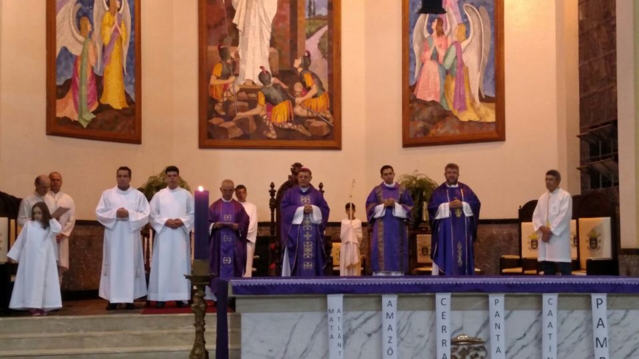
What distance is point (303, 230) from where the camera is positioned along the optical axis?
1080 cm

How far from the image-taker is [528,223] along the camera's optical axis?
12898mm

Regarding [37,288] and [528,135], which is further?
[528,135]

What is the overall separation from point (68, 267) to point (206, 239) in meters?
7.98

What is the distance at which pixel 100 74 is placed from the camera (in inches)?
533

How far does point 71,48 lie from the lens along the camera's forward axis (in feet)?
42.5

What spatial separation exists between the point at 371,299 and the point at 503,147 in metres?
8.54

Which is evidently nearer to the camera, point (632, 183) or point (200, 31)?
point (632, 183)

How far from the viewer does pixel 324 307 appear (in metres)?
6.07

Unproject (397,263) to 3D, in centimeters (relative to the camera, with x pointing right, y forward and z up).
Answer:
(101, 1105, -110)

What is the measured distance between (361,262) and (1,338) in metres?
7.32

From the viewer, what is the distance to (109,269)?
1004cm

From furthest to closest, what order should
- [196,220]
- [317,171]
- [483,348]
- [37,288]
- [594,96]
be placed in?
[317,171] > [594,96] > [37,288] > [483,348] > [196,220]

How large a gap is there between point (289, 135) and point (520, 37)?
4.36m

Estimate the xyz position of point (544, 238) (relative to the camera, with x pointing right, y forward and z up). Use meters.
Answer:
(2.67, 10.05, -0.70)

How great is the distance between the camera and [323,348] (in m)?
6.06

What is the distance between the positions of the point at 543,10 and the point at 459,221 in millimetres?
4952

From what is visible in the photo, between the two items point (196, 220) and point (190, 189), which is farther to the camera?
point (190, 189)

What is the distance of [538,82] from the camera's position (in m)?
13.9

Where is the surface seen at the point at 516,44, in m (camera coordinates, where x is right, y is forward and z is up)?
(3.28, 14.11, 2.26)

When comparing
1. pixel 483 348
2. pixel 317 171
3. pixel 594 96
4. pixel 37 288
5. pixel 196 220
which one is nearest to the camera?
pixel 196 220

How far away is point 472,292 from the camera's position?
20.0 ft

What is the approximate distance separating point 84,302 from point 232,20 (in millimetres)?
6063
